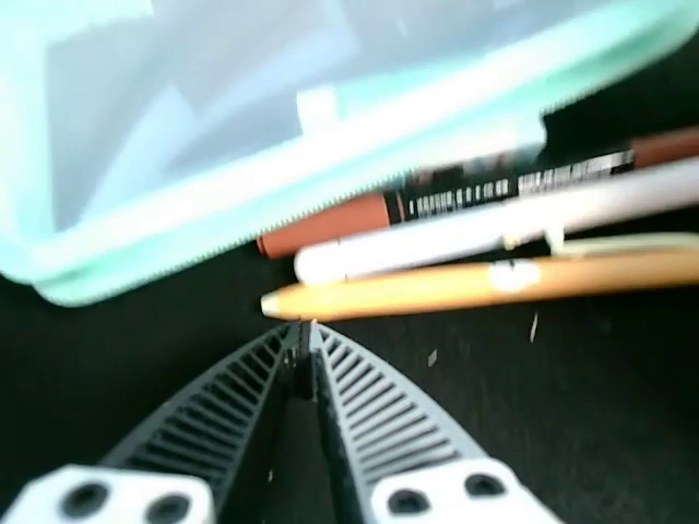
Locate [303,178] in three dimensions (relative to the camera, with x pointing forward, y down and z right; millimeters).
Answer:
(136, -23, -13)

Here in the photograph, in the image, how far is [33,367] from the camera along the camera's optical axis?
0.577ft

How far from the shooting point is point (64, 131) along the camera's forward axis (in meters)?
0.200

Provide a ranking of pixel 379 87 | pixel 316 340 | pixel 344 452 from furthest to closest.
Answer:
pixel 379 87 > pixel 316 340 > pixel 344 452

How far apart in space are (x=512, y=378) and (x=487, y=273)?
0.032m

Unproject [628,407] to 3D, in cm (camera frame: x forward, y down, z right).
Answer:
(13.9, 4.2, 7.9)

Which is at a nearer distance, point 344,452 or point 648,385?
point 344,452

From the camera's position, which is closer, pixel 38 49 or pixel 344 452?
pixel 344 452

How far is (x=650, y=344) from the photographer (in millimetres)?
143

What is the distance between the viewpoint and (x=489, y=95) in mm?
142

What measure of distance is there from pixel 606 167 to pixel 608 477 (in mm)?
91

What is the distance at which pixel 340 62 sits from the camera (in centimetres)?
18.7

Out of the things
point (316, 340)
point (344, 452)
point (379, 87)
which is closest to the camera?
point (344, 452)

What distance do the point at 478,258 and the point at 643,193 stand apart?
0.052 meters

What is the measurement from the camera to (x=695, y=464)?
0.132m

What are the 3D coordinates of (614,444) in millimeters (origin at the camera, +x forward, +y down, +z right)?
(136, 51, 73)

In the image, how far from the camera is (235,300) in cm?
16.9

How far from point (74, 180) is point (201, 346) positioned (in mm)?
86

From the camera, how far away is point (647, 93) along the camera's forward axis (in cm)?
16.8

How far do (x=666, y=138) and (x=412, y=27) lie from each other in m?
0.095

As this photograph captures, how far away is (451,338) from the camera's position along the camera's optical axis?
6.00 inches
